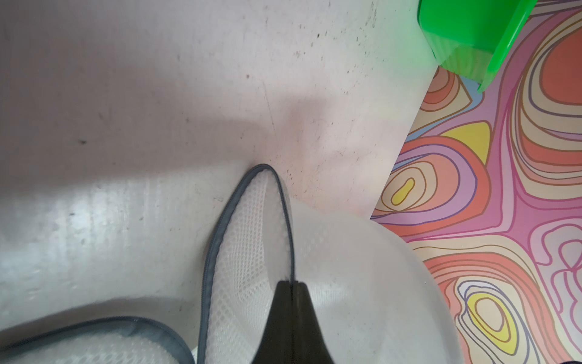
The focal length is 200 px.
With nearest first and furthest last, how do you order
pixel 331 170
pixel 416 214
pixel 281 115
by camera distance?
pixel 281 115 < pixel 331 170 < pixel 416 214

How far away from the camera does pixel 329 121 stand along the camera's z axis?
0.610 feet

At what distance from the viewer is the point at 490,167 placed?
0.491 meters

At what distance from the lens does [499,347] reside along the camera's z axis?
52.5cm

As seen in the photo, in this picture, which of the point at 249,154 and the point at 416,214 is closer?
the point at 249,154

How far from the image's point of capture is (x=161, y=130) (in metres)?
0.083

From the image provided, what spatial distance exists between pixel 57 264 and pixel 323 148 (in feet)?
0.594

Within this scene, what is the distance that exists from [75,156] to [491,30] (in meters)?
0.318

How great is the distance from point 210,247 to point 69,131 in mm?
86

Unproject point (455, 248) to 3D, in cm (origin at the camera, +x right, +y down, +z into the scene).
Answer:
(44.7, 17.8, 55.6)

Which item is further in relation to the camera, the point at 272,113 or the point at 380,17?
the point at 380,17

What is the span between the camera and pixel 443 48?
0.957 feet

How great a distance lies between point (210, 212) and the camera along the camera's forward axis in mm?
122

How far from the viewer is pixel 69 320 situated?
86 millimetres

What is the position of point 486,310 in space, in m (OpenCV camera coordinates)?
(0.509, 0.323, 0.532)

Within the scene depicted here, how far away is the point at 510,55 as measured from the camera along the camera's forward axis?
17.79 inches

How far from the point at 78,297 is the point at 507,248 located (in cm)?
74.2
